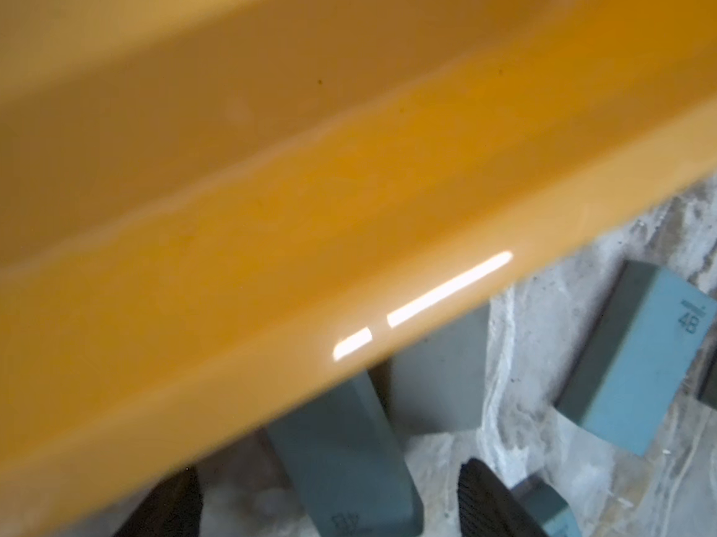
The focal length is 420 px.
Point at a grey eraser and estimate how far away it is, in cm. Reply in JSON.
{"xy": [433, 371], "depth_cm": 9.5}
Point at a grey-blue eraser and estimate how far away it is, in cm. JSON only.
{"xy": [334, 443], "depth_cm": 8.9}
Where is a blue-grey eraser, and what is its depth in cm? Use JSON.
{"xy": [656, 317], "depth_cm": 10.6}
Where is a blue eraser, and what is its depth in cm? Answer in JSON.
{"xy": [541, 500], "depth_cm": 11.3}
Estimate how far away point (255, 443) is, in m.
0.098
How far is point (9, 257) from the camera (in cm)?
7.9
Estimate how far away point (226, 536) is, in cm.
10.0
